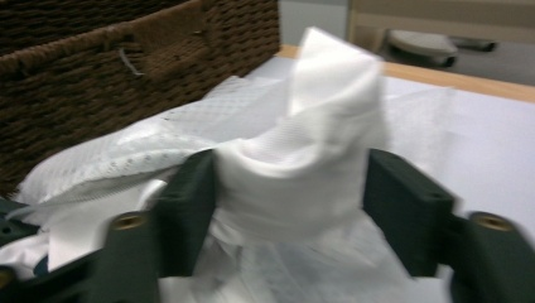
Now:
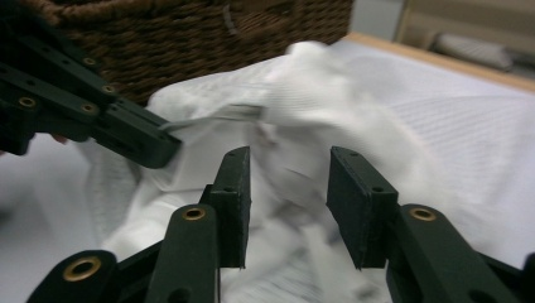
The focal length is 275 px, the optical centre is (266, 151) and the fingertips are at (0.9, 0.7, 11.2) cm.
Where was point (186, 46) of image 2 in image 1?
[83, 98]
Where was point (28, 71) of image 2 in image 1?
out of view
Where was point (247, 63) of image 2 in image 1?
[168, 100]
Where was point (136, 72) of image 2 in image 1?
[21, 138]
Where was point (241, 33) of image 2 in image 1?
[150, 73]
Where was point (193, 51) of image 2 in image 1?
[94, 101]
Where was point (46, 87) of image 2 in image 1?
out of view
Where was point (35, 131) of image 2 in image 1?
out of view
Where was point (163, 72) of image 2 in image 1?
[59, 131]
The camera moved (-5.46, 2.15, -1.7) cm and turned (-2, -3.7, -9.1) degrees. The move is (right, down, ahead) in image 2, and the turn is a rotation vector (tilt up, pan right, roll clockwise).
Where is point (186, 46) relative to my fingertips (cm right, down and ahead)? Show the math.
Same point in image 1: (83, 98)
Lens distortion: small
Corrected for the turn = (83, 98) rotated by (2, 3.7, 9.1) degrees = (117, 64)
Parallax in x = 117 - 186 = -69 px
Pixels from centre = 117 - 266 = -149 px
Depth = (focal length * move right - pixels from centre * move ahead) / parallax = (275 * (-5.46) - (-149) * (-1.7)) / (-69) = (-1501.5 - 253.3) / (-69) = -1754.8 / (-69) = 25.4 cm
Right of the camera ≈ -7.5 cm
Down from the camera ≈ -9.8 cm
Offset = (right, down, depth) - fingertips = (-7.5, -9.8, 25.4) - (0.9, 0.7, 11.2) = (-8.4, -10.5, 14.2) cm
Between the fingers? no
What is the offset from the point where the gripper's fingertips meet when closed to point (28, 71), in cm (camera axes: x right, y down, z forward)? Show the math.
Same point in image 1: out of view, so can't triangulate
Depth by eye ≈ 13.4 cm
Right of the camera = (x - centre x) * depth / focal length = (28 - 266) * 13.4 / 275 = -11.6 cm
Down from the camera = (y - centre y) * depth / focal length = (71 - 151) * 13.4 / 275 = -3.9 cm
Offset = (right, down, depth) - fingertips = (-11.6, -3.9, 13.4) - (0.9, 0.7, 11.2) = (-12.5, -4.6, 2.2) cm
Between the fingers? no
